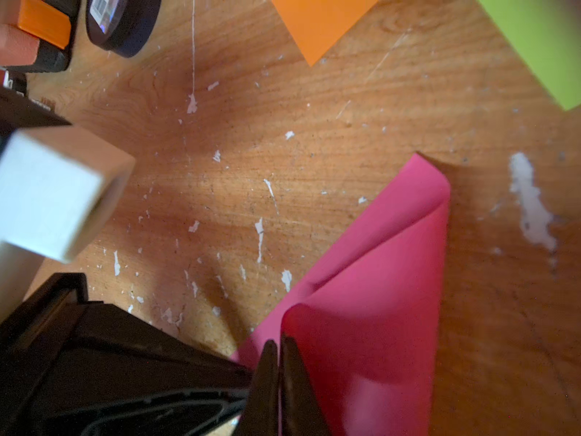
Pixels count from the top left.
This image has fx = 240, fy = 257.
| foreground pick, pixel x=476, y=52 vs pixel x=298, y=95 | pixel x=476, y=52 |
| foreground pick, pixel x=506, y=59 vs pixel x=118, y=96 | pixel x=506, y=59 |
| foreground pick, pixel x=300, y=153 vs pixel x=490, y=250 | pixel x=490, y=250 |
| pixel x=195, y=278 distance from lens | 15.0 centimetres |
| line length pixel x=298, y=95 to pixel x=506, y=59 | 7.7 centimetres |
